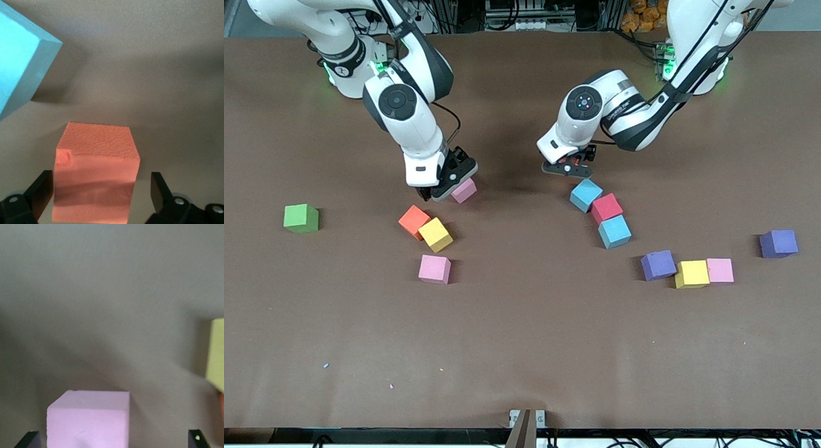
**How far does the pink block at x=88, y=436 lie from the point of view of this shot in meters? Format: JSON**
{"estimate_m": 0.187}

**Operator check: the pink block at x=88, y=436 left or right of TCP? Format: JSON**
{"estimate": "left"}

